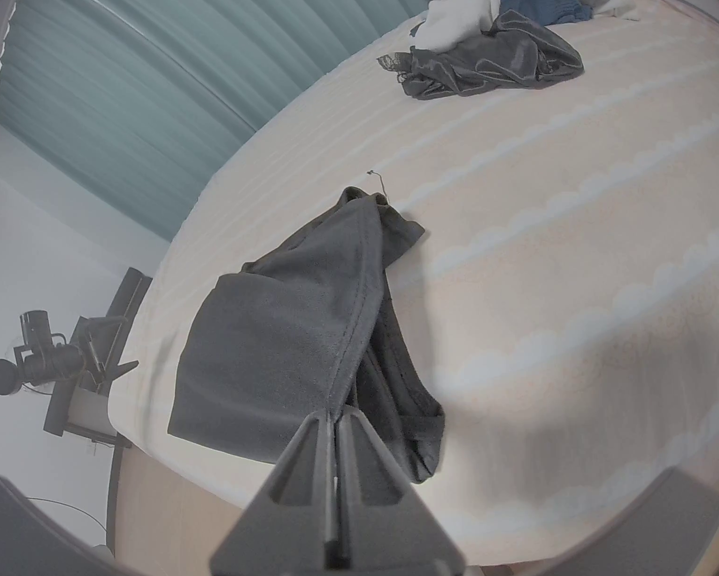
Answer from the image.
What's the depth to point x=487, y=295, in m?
Roughly 0.137 m.
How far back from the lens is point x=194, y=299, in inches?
16.0 in.
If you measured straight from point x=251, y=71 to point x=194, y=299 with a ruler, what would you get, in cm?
Somewhere around 151.1 cm.
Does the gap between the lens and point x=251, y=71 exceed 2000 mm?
no
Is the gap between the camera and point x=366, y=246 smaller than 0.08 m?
no
